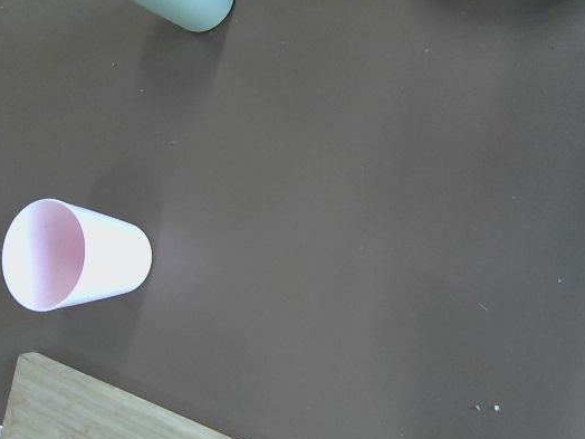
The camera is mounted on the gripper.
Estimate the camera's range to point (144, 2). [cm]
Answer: 36.4 centimetres, roughly.
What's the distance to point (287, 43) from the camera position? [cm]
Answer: Approximately 39.2 centimetres.
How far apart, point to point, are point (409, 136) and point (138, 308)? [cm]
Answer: I'd say 25.0 centimetres.
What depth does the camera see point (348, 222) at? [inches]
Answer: That's 14.2 inches.
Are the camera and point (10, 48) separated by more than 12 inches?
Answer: yes
